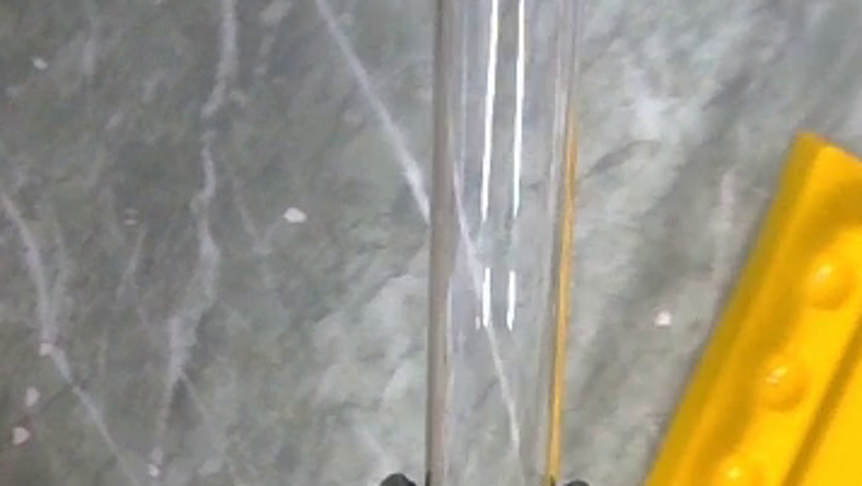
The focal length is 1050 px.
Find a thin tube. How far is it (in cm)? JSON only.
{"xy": [508, 51], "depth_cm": 12.3}
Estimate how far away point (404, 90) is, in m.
0.286
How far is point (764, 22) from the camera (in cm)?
30.2
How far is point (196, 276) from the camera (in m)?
0.281
